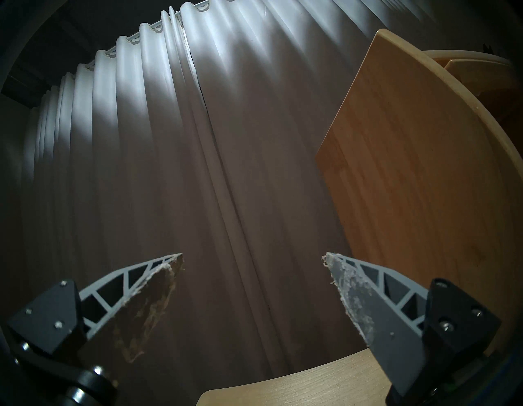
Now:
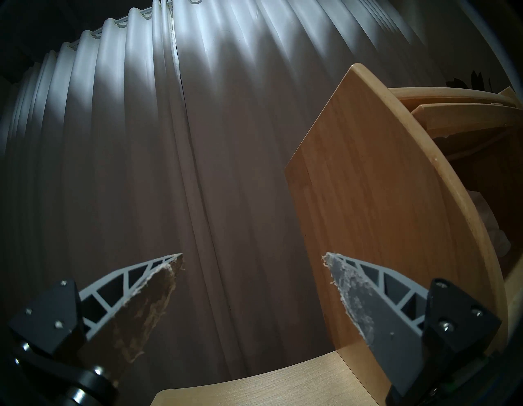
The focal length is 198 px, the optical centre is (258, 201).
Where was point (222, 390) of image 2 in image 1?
[269, 388]
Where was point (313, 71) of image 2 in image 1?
[330, 59]
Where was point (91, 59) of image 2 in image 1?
[110, 77]
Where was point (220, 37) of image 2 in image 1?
[232, 40]
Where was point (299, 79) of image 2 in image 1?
[317, 69]
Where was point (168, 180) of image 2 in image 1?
[198, 184]
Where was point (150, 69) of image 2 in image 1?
[169, 79]
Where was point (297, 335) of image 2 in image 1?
[339, 331]
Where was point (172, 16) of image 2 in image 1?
[182, 27]
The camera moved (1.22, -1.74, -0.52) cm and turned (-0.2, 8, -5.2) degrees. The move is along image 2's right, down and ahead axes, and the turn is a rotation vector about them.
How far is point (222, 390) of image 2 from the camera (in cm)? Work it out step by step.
Match in image 1: (269, 388)
Lens distortion: too large to triangulate
Depth by eye ≈ 32.3 cm
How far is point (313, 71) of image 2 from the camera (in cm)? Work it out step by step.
Match in image 1: (330, 59)
Lens distortion: too large to triangulate
Depth by eye ≈ 111.9 cm
